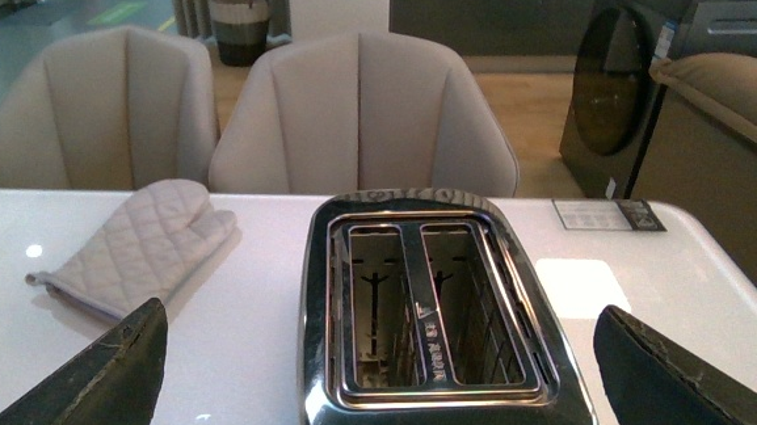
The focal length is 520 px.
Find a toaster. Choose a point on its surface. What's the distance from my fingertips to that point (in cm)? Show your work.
Where the fingertips would meet: pixel (378, 321), depth ≈ 10.0 cm
Toaster: pixel (446, 402), depth ≈ 25.6 cm
Ahead = object depth - fingertip depth = 25.6 - 10.0 = 15.6 cm
Right of the fingertips ≈ 4.6 cm
Down from the fingertips ≈ 7.5 cm
Straight-line distance = √(ahead² + right² + down²) = √(15.6² + 4.6² + 7.5²) = 17.9 cm
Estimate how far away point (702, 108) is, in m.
1.33
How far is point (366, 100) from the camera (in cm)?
90.7
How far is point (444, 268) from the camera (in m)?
0.40
